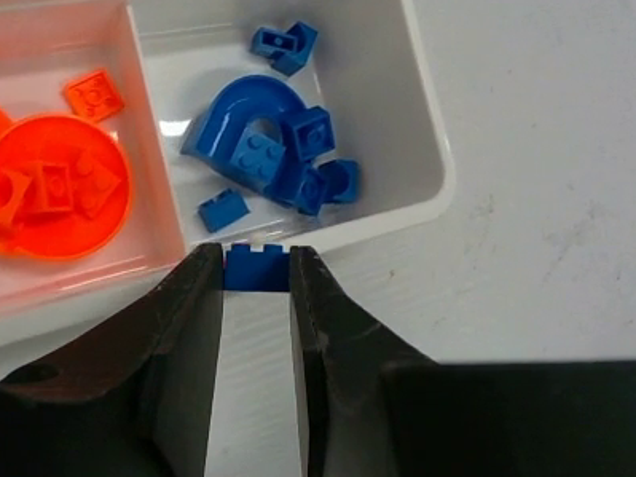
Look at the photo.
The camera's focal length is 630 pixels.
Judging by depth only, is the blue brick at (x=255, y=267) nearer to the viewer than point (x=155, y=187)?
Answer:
Yes
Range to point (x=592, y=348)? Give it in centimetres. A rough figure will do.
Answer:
Its depth is about 32 cm.
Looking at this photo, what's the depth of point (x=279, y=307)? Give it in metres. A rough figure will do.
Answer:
Point (x=279, y=307) sits about 0.25 m away.
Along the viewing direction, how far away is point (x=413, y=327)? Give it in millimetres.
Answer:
I'd estimate 274 mm.
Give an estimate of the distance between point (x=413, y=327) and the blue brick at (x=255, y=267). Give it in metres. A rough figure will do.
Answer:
The distance is about 0.13 m.
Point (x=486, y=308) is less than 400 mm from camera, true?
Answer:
Yes
